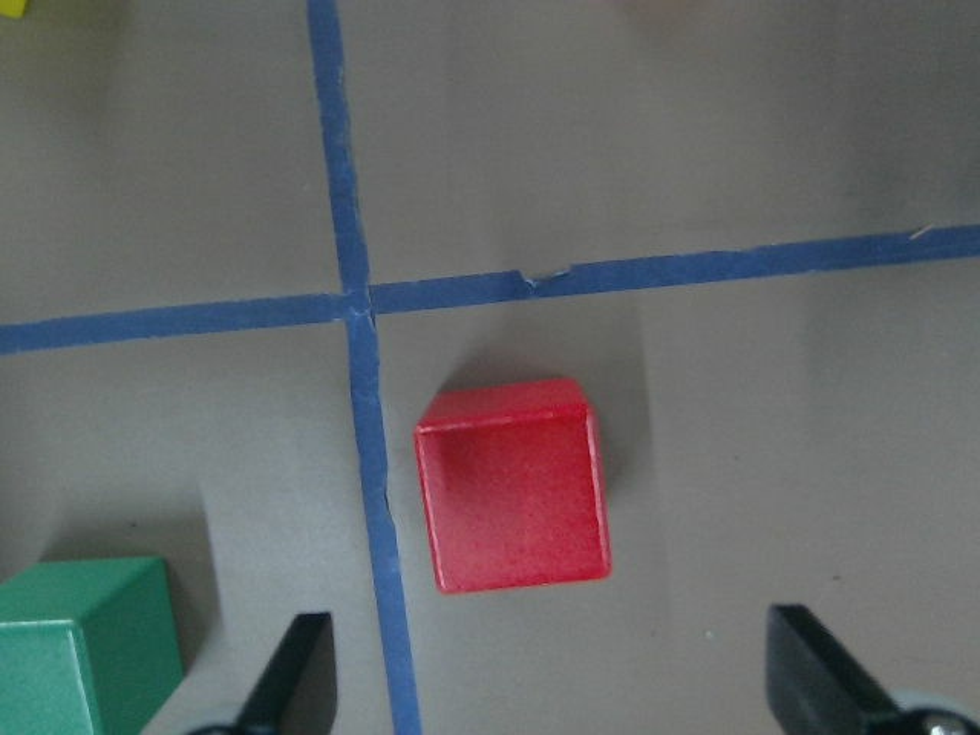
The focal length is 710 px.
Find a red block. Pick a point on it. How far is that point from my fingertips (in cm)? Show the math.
Where the fingertips would meet: pixel (545, 624), depth ≈ 16.0 cm
Red block: pixel (509, 452), depth ≈ 19.1 cm
Ahead = object depth − fingertip depth = 19.1 − 16.0 = 3.1 cm
Right of the fingertips ≈ -0.7 cm
Down from the fingertips ≈ -3.5 cm
Total distance = √(ahead² + right² + down²) = √(3.1² + (-0.7)² + (-3.5)²) = 4.7 cm
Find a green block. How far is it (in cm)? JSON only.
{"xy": [89, 657], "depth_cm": 20.6}
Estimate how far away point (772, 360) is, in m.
0.232
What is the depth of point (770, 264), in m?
0.228
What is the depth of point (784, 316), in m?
0.230
